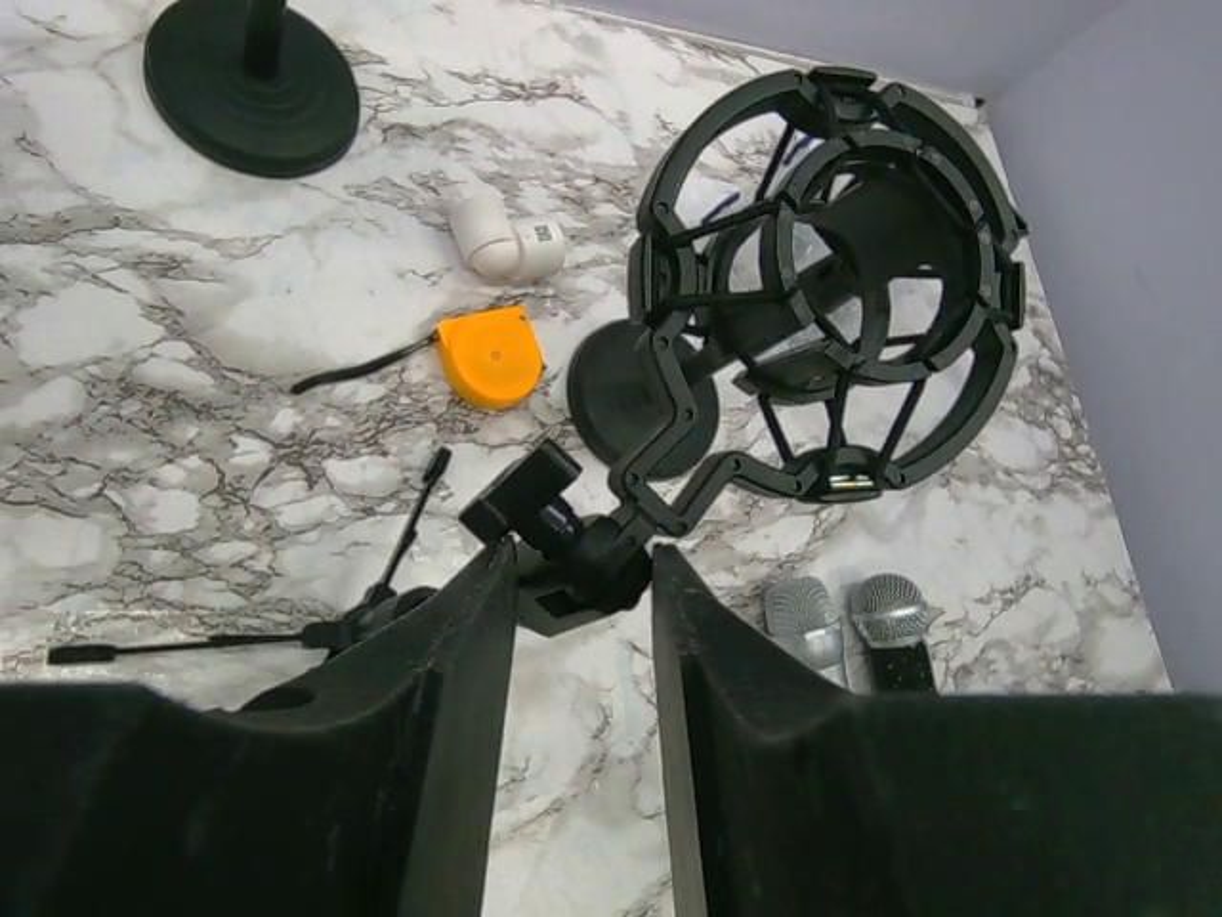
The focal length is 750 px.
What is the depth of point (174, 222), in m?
0.384
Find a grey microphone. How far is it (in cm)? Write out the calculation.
Pixel: (888, 610)
Opposite edges: (862, 636), (926, 630)
Span in pixels = sqrt((926 - 862)**2 + (636 - 630)**2) = 64 px
Actual span ~ 4.3 cm
Distance = focal length * actual span / span in pixels = 750 * 4.3 / 64 = 50.4 cm
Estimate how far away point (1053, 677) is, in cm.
63.7
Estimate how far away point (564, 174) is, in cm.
51.5
